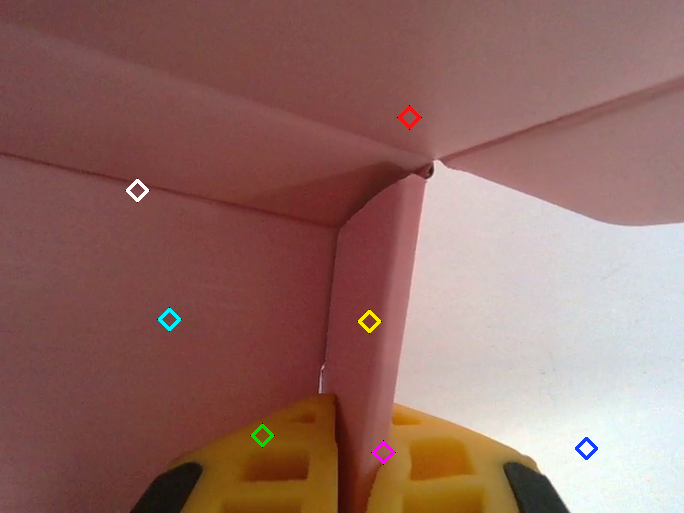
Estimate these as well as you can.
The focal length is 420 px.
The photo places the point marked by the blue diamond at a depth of 0.158 meters.
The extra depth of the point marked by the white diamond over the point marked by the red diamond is 0.029 meters.
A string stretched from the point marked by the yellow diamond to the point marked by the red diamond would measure 0.035 meters.
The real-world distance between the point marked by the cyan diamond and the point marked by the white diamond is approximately 0.029 meters.
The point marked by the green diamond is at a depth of 0.073 meters.
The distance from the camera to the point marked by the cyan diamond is 0.093 meters.
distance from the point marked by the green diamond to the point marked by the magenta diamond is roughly 0.021 meters
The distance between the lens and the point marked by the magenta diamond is 0.067 meters.
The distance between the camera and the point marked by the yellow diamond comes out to 0.074 meters.
